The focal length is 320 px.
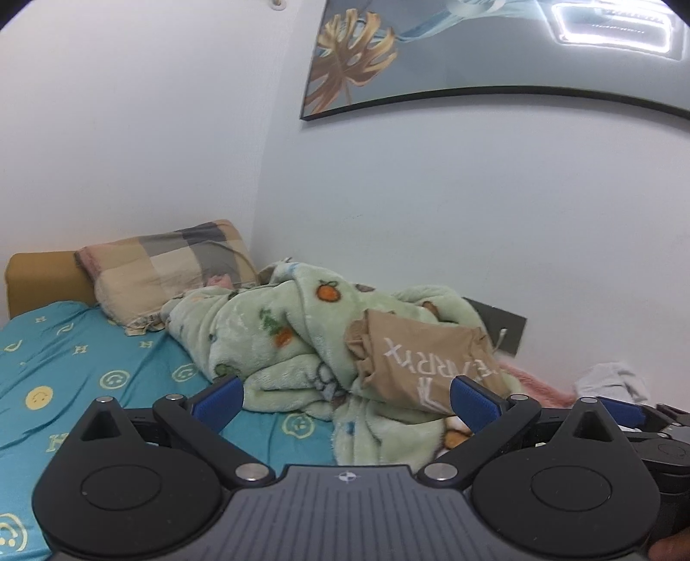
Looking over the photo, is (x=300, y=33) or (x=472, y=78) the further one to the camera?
(x=300, y=33)

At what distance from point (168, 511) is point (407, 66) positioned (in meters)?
0.998

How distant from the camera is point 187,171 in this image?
1123mm

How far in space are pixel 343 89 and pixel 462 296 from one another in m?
0.768

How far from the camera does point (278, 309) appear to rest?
24.03 inches

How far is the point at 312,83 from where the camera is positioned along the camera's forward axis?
1.017m

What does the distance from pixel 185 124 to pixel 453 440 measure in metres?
1.379

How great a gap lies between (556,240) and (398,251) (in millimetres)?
417

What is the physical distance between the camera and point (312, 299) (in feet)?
1.974

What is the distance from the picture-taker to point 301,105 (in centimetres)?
106.5

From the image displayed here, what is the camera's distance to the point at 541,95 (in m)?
0.513

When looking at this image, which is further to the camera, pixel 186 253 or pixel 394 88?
pixel 186 253

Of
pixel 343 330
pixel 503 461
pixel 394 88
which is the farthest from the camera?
pixel 394 88

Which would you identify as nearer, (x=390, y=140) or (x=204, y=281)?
(x=390, y=140)

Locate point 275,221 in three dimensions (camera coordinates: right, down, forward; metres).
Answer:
(-0.297, -0.307, 1.257)

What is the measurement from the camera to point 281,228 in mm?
1228

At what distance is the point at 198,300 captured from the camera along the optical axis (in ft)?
2.488

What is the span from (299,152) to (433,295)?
790 millimetres

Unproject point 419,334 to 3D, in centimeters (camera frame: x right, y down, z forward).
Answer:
(11.4, 6.2, 50.8)

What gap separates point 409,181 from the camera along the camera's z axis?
2.633ft

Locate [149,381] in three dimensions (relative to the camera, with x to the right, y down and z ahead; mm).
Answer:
(-437, 186, 586)

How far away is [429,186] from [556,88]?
1.363 feet

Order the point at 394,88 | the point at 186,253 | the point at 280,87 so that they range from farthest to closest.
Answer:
the point at 280,87
the point at 186,253
the point at 394,88
